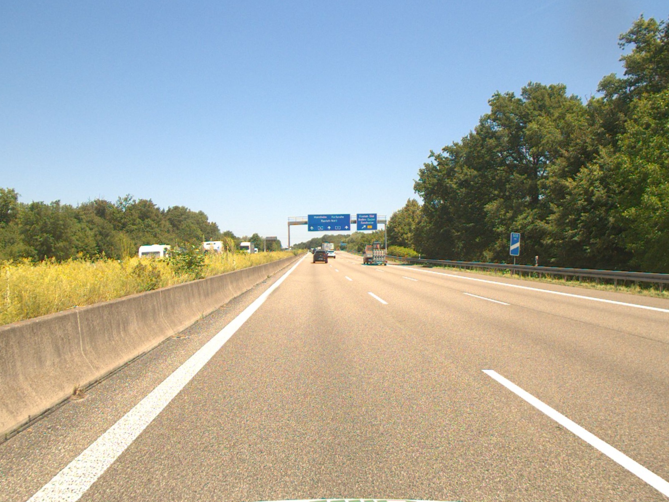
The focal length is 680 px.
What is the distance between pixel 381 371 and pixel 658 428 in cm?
368

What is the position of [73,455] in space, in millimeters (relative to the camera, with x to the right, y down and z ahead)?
(-1971, 1470, 5131)

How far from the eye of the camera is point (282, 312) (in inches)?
692

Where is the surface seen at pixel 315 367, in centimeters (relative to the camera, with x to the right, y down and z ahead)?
(-26, 151, 926)

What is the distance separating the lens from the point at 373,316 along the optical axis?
1668 centimetres

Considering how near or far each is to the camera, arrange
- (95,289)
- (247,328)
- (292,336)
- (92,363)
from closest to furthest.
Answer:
1. (92,363)
2. (95,289)
3. (292,336)
4. (247,328)

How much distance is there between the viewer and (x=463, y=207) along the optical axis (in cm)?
7060

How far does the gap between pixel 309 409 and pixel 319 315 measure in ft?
33.0

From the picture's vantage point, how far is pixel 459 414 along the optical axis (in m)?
6.54

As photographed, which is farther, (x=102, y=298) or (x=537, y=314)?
(x=537, y=314)

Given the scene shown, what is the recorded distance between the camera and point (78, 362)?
755cm

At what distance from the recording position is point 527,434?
19.1 ft

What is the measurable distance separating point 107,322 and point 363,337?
203 inches

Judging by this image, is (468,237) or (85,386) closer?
(85,386)

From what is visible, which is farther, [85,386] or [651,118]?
[651,118]

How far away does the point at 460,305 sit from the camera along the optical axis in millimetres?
20227

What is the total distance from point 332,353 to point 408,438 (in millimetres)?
4811

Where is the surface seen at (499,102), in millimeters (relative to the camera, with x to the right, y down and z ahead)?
(17317, -14833, 71433)

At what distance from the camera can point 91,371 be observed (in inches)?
303

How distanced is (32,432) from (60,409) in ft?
2.79

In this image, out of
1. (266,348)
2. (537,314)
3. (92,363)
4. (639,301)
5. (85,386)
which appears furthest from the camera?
(639,301)

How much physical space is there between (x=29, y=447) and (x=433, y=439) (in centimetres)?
319

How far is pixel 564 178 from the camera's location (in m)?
55.1
